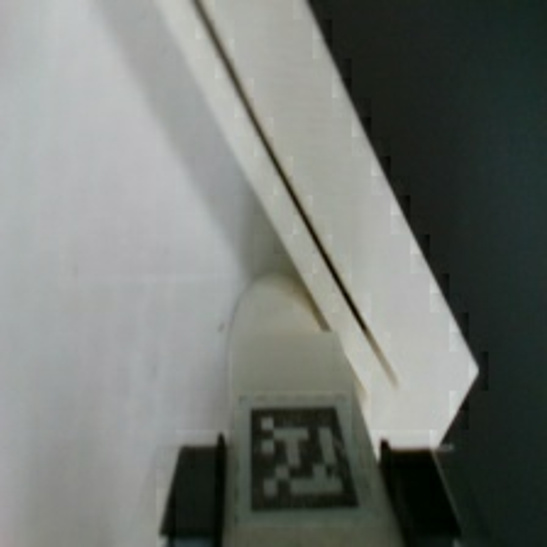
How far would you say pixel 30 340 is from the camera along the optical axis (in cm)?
12.9

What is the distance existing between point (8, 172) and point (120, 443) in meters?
0.062

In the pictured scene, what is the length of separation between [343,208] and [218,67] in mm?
41

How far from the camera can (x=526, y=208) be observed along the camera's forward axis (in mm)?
151

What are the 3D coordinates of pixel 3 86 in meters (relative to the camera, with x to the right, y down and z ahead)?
(-0.084, -0.031, 0.118)

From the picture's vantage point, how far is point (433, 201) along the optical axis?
5.71 inches

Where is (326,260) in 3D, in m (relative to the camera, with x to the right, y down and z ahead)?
(0.014, -0.002, 0.114)

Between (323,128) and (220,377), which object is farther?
(220,377)

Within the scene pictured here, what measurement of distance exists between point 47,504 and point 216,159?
9.1 centimetres

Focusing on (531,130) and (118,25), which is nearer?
(118,25)

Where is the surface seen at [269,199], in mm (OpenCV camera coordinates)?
(-2, -11, 108)

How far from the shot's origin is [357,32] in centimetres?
13.2

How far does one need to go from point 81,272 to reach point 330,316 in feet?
0.270

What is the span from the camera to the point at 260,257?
136mm

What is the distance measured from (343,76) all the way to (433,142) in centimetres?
3.7

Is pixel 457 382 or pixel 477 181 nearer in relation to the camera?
pixel 457 382

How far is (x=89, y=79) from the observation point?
12.1 cm

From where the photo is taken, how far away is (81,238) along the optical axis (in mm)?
127

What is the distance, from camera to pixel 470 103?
0.142 metres

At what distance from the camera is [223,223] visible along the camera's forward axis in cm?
13.3

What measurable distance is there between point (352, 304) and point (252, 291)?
36mm
